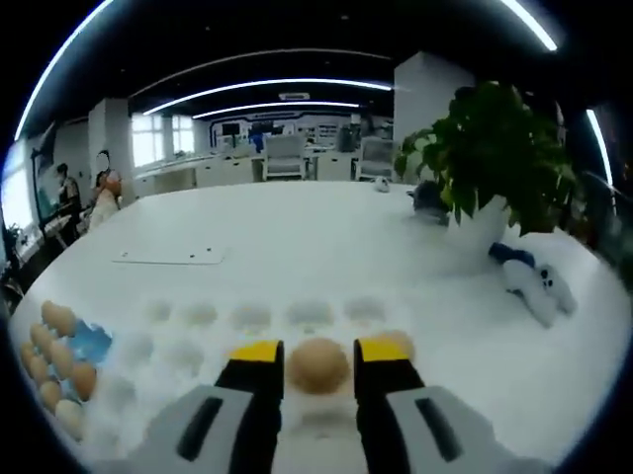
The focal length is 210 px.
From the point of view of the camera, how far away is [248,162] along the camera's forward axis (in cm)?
220.8

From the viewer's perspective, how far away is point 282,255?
32.3cm

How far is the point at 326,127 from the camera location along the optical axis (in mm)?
5591

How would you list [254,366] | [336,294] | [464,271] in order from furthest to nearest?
[464,271]
[336,294]
[254,366]

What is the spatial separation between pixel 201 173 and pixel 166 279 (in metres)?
2.515

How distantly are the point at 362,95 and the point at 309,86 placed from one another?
1.611 metres

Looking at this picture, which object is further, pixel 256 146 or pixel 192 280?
pixel 256 146

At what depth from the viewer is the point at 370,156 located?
2.331 meters

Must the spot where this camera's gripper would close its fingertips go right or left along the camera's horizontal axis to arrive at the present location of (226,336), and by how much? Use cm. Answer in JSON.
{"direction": "left", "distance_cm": 10.4}

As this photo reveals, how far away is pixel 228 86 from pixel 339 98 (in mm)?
3261

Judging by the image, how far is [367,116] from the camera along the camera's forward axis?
530.6 centimetres

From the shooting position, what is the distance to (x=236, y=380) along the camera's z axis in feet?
0.201

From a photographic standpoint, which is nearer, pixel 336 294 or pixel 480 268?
pixel 336 294

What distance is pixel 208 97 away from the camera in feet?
13.421

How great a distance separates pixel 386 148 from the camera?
7.703 feet

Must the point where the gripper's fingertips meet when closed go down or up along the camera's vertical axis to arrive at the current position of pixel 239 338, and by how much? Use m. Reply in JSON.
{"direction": "down", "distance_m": 0.037}

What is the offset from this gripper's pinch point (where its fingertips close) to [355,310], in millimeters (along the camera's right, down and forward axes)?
(29, 18, 93)

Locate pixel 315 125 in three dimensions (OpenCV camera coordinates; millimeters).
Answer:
(-126, -3588, 5550)

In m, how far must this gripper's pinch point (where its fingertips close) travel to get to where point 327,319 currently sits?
0.086

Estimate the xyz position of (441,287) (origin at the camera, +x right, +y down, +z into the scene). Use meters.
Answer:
(0.170, 0.061, 0.249)

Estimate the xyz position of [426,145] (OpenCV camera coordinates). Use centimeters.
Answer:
(22.4, -20.6, 35.6)

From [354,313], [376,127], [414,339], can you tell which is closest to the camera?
[414,339]

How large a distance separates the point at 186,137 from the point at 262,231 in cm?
677.4

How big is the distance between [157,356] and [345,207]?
50.4 cm

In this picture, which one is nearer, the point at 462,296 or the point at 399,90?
the point at 462,296

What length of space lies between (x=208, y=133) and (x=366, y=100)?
5.055 meters

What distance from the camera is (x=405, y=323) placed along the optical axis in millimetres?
201
